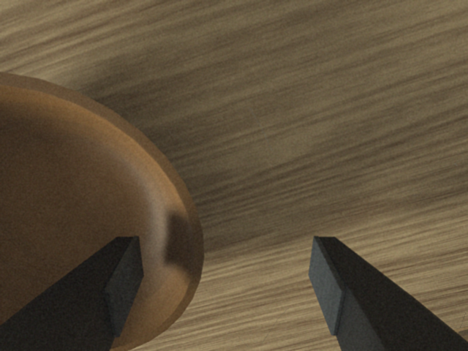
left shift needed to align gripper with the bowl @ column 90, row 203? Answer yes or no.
yes
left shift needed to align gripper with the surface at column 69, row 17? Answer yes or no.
yes
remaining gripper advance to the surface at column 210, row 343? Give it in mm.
16mm
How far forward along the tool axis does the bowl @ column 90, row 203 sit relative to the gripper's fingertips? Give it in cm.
1.1cm
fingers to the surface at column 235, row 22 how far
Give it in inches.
3.1in
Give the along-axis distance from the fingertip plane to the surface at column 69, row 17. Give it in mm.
14mm
